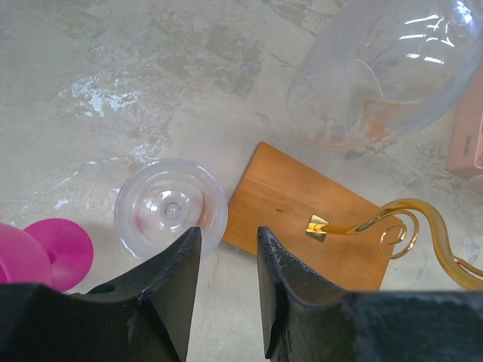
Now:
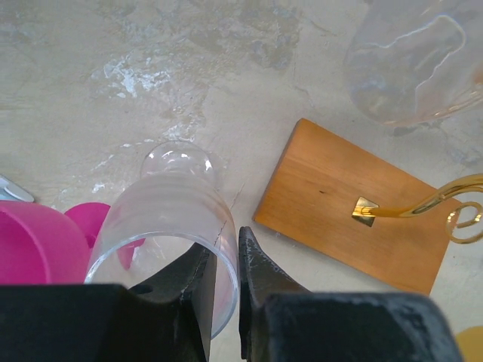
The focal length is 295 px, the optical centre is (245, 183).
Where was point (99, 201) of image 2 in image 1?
[61, 217]
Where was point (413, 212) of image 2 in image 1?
[356, 230]
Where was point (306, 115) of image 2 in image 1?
[265, 138]
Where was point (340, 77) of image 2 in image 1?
[297, 104]
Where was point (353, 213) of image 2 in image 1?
[307, 229]
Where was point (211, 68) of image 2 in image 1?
[178, 91]
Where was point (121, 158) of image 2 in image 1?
[86, 175]
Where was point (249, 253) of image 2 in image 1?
on the gripper
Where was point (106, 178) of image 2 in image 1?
[70, 194]
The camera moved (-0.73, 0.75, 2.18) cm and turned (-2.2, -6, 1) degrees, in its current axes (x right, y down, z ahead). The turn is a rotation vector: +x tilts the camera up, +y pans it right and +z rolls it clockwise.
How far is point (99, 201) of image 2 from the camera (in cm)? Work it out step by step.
Match in image 1: (61, 217)
Lens distortion: small
With the camera's turn undone = (61, 217) rotated by (2.2, 6, -1) degrees = (102, 207)
Disparity in y = 207 - 201 = 6 px, too small to triangulate
Depth ≈ 29.3 cm
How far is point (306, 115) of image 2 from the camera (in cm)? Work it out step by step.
Match in image 1: (265, 138)
Lens distortion: small
With the camera's turn undone = (265, 138) rotated by (2.2, 6, -1) degrees = (296, 125)
Disparity in x = 296 - 306 = -10 px
Pixels from centre = 296 - 245 = 51 px
Depth = (focal length * move right - pixels from centre * move ahead) / disparity = (295 * (-0.73) - 51 * 2.18) / (-10) = (-215.35 - 111.18) / (-10) = -326.53 / (-10) = 32.7 cm
